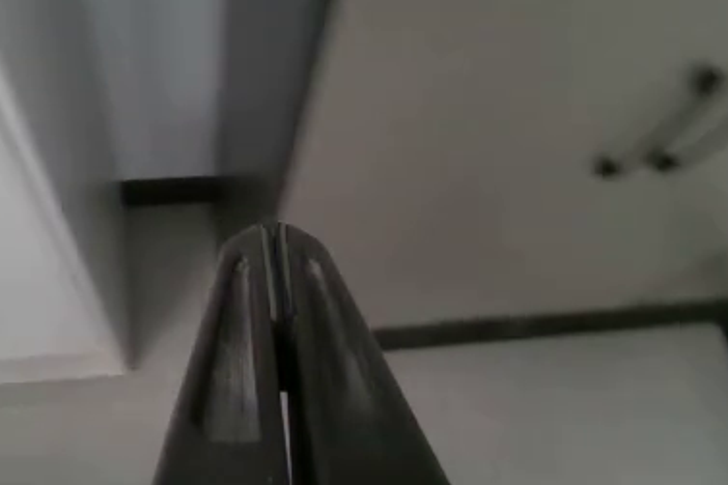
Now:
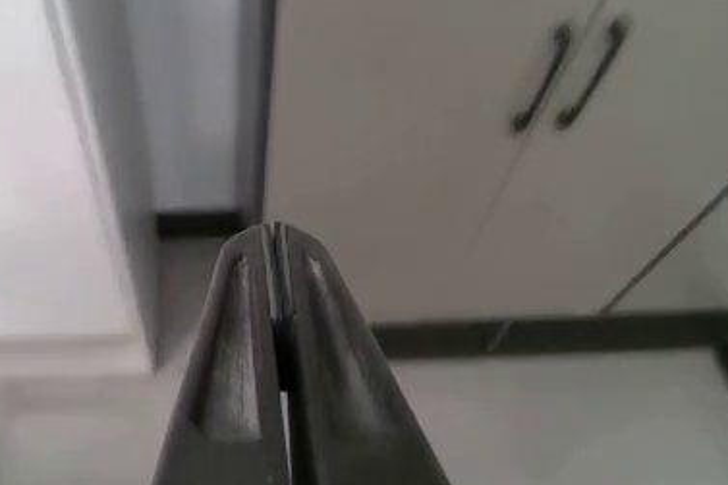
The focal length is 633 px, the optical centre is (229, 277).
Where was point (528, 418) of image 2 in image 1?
[532, 414]
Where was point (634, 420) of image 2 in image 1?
[637, 409]
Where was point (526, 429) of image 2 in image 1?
[531, 427]
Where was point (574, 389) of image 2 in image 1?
[579, 380]
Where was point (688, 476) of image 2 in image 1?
[688, 462]
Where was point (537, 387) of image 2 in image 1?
[542, 381]
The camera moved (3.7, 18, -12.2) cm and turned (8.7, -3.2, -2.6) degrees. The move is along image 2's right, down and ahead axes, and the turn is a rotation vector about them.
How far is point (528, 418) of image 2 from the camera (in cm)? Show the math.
Match in image 1: (532, 414)
Lens distortion: small
With the camera's turn undone = (532, 414) rotated by (-8.7, 3.2, 2.6) degrees = (584, 541)
Parallax in y = 541 - 418 = 123 px
Pixels from centre = 541 - 277 = 264 px
Depth = (focal length × move down - pixels from centre × move ahead) / parallax = (633 × 18 - 264 × (-12.2)) / 123 = (11394 - (-3220.8)) / 123 = 14614.8 / 123 = 118.8 cm
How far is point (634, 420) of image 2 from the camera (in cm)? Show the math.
Match in image 1: (637, 409)
Lens distortion: small
With the camera's turn undone = (637, 409) rotated by (-8.7, 3.2, 2.6) degrees = (701, 542)
Parallax in y = 542 - 420 = 122 px
Pixels from centre = 542 - 277 = 265 px
Depth = (focal length × move down - pixels from centre × move ahead) / parallax = (633 × 18 - 265 × (-12.2)) / 122 = (11394 - (-3233)) / 122 = 14627 / 122 = 119.9 cm
